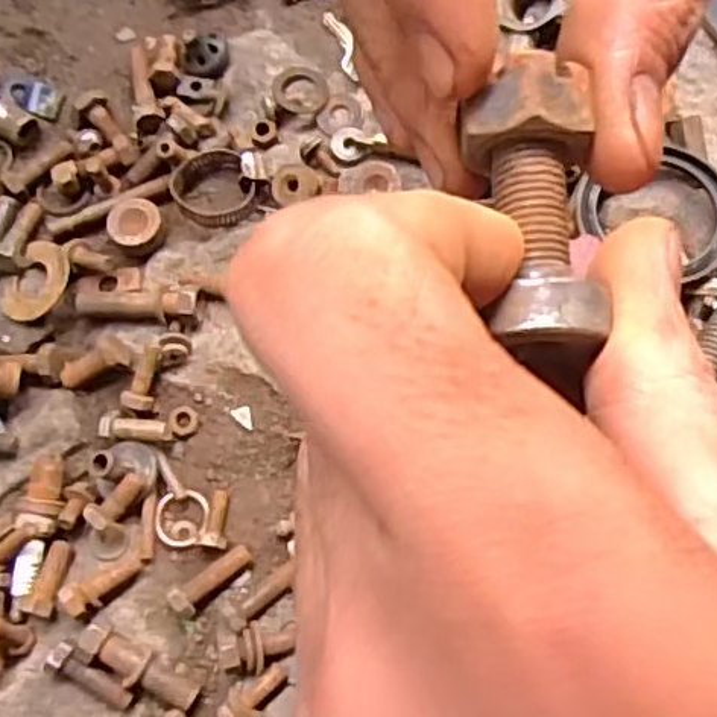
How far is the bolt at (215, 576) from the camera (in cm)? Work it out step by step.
Opposite edges: (173, 610), (249, 549)
Physical span ≈ 4.2 cm
Apparent span = √((249 − 173)² + (610 − 549)²) = 97 px
Focal length ≈ 910 px
Depth = focal length × physical span / apparent span = 910 × 4.2 / 97 = 39.4 cm
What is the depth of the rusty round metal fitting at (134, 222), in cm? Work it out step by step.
Opposite edges: (106, 222), (162, 222)
Physical span ≈ 2.7 cm
Apparent span = 162 − 106 = 56 px
Depth = focal length × physical span / apparent span = 910 × 2.7 / 56 = 43.9 cm
